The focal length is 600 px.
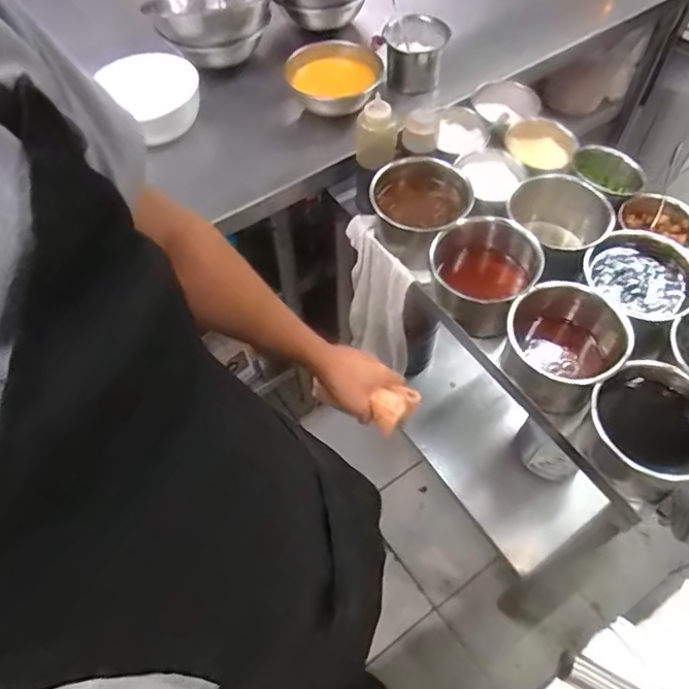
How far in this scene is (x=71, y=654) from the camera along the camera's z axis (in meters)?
0.219

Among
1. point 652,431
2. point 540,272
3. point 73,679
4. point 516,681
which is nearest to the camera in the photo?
point 73,679

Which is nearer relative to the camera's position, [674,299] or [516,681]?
[674,299]

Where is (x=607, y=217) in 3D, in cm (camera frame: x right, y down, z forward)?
(40.3, -19.6, 92.3)

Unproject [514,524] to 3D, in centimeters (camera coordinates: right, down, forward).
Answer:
(36.6, 38.9, 129.7)

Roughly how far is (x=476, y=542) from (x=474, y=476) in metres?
0.200

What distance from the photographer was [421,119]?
0.933 meters

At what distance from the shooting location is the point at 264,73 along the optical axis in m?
1.192

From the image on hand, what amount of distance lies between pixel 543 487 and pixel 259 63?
3.515 ft

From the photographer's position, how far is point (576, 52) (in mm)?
1527

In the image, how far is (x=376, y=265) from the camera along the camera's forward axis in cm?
101.8

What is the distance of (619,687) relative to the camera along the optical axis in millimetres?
584

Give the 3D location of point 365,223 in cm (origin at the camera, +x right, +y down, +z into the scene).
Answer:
(3.5, -19.9, 98.8)

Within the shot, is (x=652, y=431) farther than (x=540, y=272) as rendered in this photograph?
No

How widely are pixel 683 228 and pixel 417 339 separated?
1.864 ft

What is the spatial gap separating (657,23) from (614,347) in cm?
82.6

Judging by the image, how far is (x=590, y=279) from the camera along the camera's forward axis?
83.8cm

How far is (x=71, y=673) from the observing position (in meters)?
0.220

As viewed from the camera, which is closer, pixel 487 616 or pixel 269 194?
pixel 269 194

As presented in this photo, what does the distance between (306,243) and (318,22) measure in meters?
0.425

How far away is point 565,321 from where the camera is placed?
0.874m

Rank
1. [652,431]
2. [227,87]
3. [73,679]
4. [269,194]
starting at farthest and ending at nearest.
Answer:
[227,87] > [269,194] > [652,431] > [73,679]

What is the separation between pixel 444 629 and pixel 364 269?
88.9 cm
